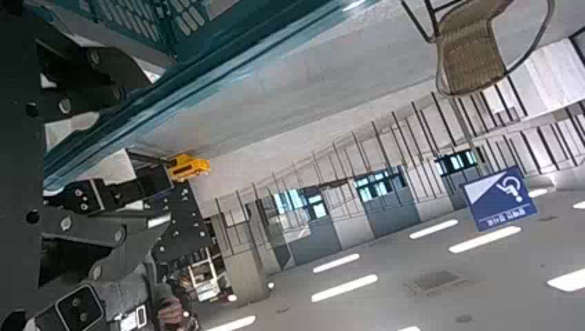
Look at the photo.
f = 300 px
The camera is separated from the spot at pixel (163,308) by 1081 mm.
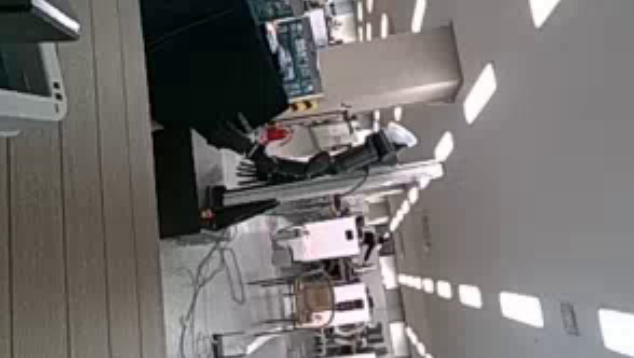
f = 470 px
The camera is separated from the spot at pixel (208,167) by 2485 mm.
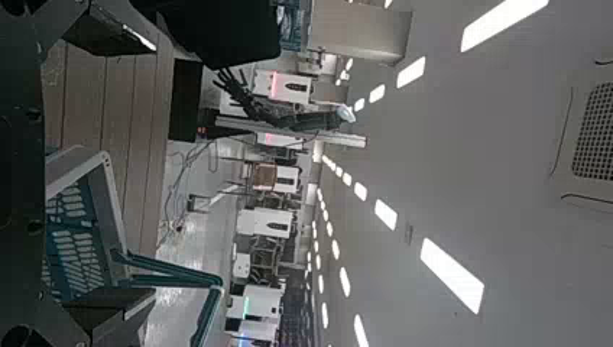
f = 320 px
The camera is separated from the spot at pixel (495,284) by 2309 mm.
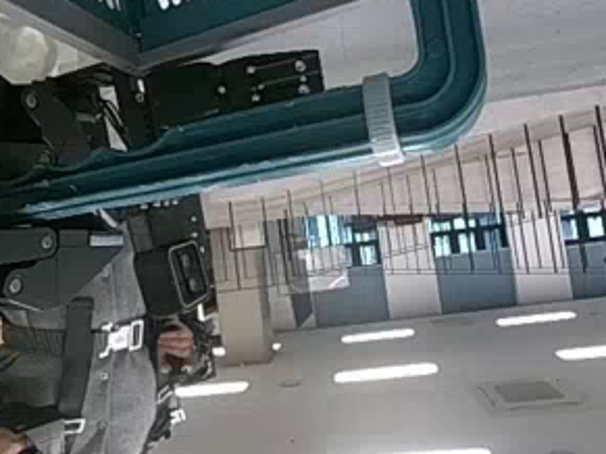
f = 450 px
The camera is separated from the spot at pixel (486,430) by 3633 mm.
